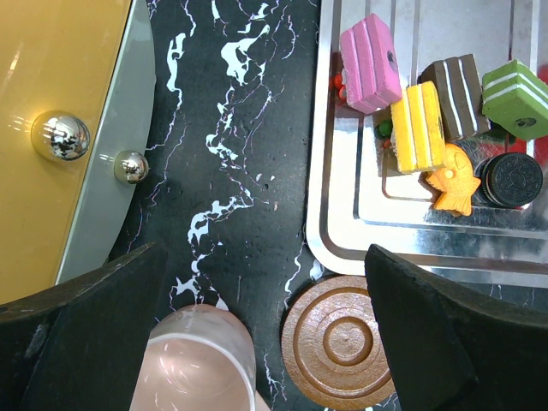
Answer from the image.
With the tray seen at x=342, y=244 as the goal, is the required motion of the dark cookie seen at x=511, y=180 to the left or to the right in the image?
Left
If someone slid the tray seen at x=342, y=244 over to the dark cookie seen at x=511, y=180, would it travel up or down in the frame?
Up
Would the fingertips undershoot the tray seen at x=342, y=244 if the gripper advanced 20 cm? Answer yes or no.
No
